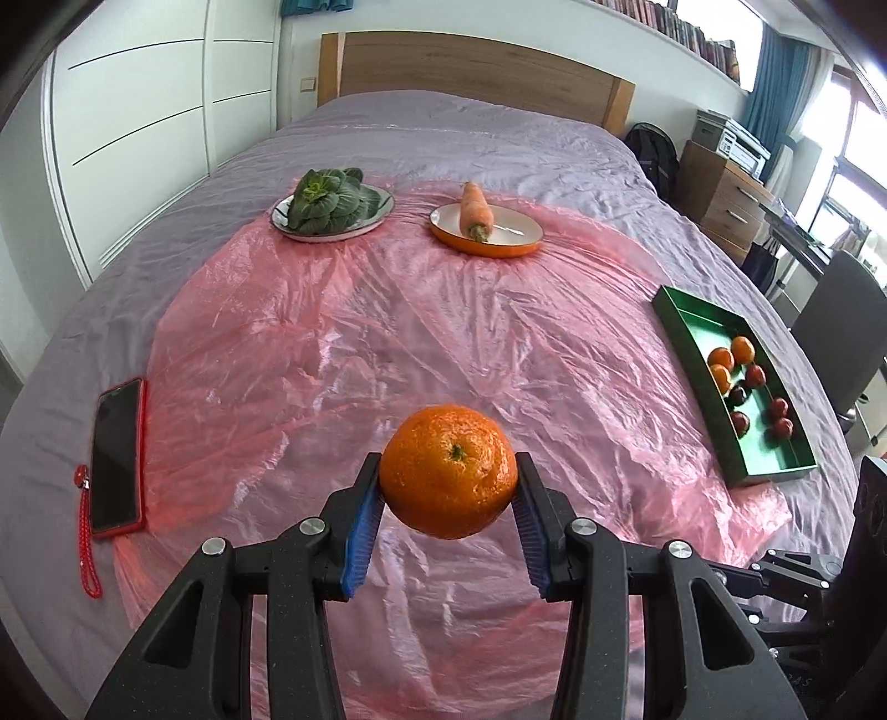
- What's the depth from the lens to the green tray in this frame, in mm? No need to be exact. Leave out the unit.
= 359
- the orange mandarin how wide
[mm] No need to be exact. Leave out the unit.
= 42
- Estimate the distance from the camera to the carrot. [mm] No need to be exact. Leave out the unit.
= 423
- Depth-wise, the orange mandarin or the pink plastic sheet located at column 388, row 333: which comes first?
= orange mandarin
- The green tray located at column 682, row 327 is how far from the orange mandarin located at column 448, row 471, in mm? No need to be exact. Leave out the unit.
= 413
